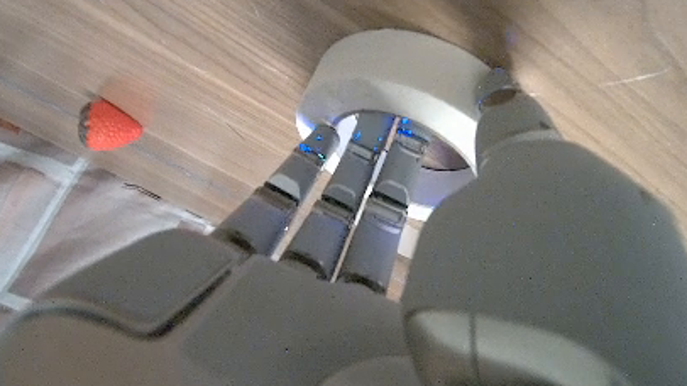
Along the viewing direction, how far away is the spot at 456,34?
around 0.089 m
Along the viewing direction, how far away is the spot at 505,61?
around 0.089 m
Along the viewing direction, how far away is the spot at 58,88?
around 0.208 m
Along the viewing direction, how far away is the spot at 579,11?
around 0.073 m
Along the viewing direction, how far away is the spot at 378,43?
around 0.097 m
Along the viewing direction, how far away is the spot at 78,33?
around 0.157 m
